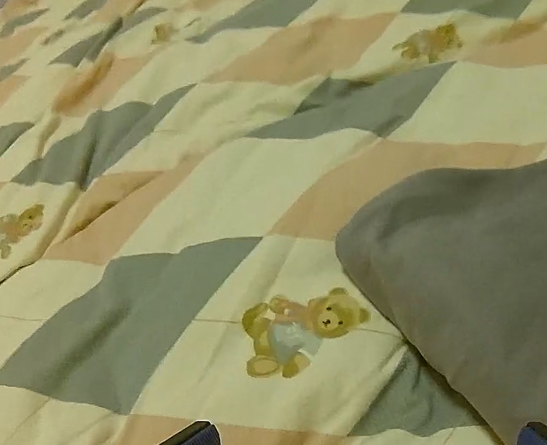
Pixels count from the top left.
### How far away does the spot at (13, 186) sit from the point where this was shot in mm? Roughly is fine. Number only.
463

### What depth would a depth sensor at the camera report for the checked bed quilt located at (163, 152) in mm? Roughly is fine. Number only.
452

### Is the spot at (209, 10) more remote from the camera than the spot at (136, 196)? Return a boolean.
true

